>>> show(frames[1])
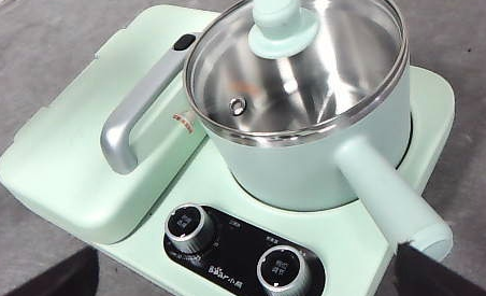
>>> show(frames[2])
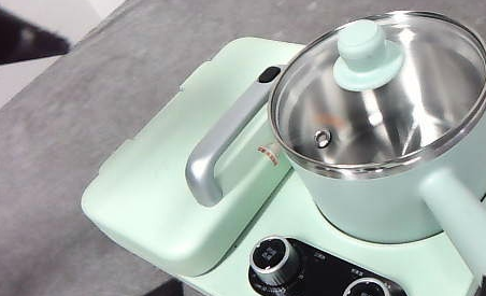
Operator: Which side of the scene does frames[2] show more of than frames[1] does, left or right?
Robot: left
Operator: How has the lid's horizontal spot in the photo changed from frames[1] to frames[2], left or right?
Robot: right
